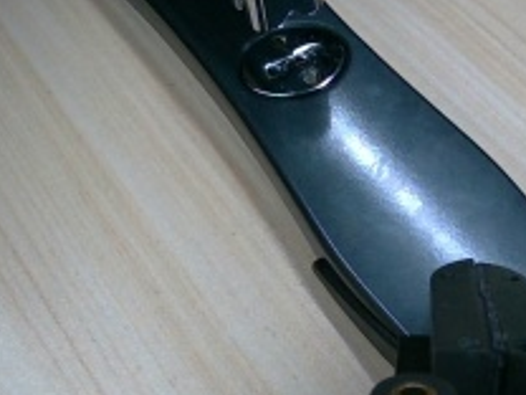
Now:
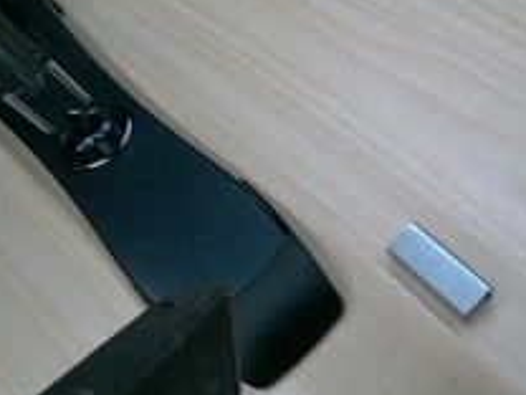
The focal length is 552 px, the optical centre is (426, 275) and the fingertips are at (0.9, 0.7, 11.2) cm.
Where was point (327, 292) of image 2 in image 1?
out of view
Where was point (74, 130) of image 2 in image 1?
[262, 42]
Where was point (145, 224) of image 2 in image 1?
[364, 188]
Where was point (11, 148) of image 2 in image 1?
[138, 46]
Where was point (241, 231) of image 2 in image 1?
[508, 228]
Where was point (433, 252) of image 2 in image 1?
out of view
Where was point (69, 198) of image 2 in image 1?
[240, 130]
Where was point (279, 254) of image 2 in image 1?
out of view
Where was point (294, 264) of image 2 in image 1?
out of view
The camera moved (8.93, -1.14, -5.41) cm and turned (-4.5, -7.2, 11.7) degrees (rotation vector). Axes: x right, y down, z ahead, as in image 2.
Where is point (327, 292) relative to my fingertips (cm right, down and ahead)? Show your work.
In image 1: out of view, so can't triangulate
Depth by eye ≈ 17.2 cm
Right of the camera = (x − centre x) × depth ÷ focal length = (327 − 426) × 17.2 ÷ 552 = -3.1 cm
Down from the camera = (y − centre y) × depth ÷ focal length = (292 − 275) × 17.2 ÷ 552 = 0.5 cm
From the fingertips = (right, down, depth) − fingertips = (-3.1, 0.5, 17.2) − (0.9, 0.7, 11.2) = (-4.0, -0.2, 6.0) cm
Between the fingers? no
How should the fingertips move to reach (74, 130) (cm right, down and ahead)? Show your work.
In image 1: (262, 42)
Lens distortion: small
With the camera's turn undone = (262, 42) rotated by (4.5, 7.2, -11.7) degrees = (283, 30)
Parallax in x = 283 − 74 = 209 px
Pixels from centre = 283 − 426 = -143 px
Depth = (focal length × move right − pixels from centre × move ahead) ÷ parallax = (552 × 8.93 − (-143) × (-5.41)) ÷ 209 = (4929.36 − 773.63) ÷ 209 = 4155.73 ÷ 209 = 19.9 cm
Right of the camera = (x − centre x) × depth ÷ focal length = (74 − 426) × 19.9 ÷ 552 = -12.7 cm
Down from the camera = (y − centre y) × depth ÷ focal length = (130 − 275) × 19.9 ÷ 552 = -5.2 cm
From the fingertips = (right, down, depth) − fingertips = (-12.7, -5.2, 19.9) − (0.9, 0.7, 11.2) = (-13.6, -5.9, 8.7) cm
Between the fingers? no
